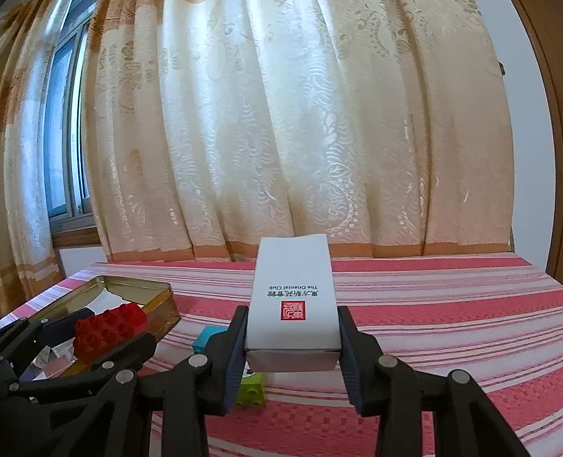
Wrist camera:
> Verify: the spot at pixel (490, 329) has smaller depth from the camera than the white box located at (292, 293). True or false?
False
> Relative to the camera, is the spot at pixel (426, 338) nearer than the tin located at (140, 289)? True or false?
True
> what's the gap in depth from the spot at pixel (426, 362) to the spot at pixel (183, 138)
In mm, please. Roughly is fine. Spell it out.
Two hundred eighty-three millimetres
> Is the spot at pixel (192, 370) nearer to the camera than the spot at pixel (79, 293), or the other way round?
The spot at pixel (192, 370)
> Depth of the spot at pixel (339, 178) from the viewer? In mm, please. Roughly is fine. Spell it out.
Four hundred fifty-seven millimetres
